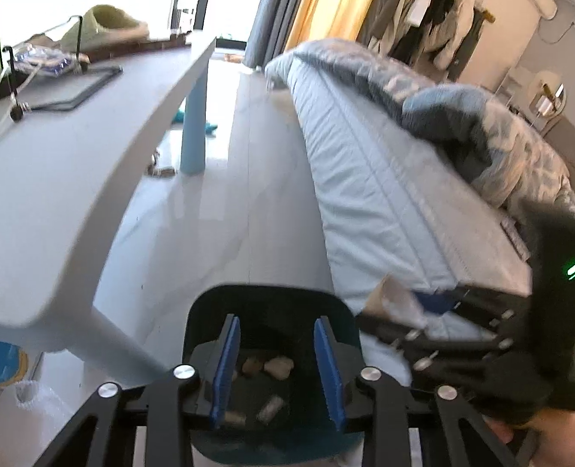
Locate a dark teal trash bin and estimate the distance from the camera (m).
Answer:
(267, 311), 0.378 m

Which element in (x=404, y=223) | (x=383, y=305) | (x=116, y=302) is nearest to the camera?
(x=383, y=305)

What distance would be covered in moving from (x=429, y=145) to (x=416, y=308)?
1.046ft

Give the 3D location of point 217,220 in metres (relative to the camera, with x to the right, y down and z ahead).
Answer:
(-0.196, -0.038, 0.727)

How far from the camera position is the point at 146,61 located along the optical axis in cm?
30.1

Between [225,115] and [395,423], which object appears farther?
[225,115]

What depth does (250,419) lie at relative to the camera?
420 millimetres

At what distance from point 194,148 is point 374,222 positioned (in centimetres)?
61.4

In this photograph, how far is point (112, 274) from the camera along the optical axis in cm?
53.7

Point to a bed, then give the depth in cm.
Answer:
(387, 178), 38.6 cm

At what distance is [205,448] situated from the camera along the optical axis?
199mm

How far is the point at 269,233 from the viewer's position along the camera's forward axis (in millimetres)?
748

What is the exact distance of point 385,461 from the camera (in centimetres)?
4.0

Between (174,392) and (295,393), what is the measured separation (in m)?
0.494

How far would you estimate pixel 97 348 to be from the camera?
0.552ft

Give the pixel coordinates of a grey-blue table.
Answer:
(44, 187)

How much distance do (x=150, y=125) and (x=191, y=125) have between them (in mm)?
547

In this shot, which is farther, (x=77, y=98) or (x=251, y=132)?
(x=251, y=132)

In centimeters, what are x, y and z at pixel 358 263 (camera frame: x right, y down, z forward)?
(11.0, 4.5, 39.9)

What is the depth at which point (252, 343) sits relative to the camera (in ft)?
1.624
